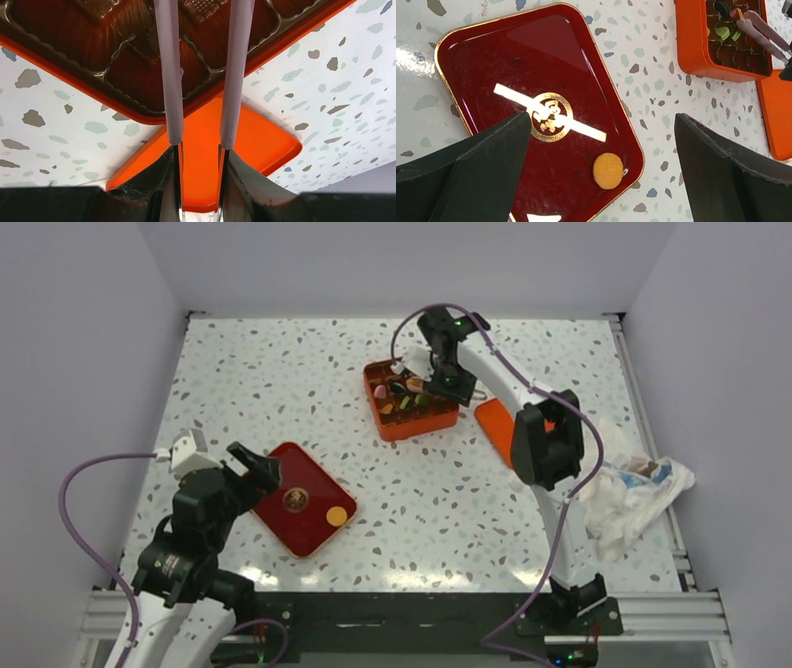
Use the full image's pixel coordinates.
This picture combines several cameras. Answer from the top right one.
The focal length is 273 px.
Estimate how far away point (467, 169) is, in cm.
8.4
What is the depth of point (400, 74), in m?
0.24
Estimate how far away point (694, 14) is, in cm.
42.3
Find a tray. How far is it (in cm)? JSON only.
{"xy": [602, 115], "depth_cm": 34.9}
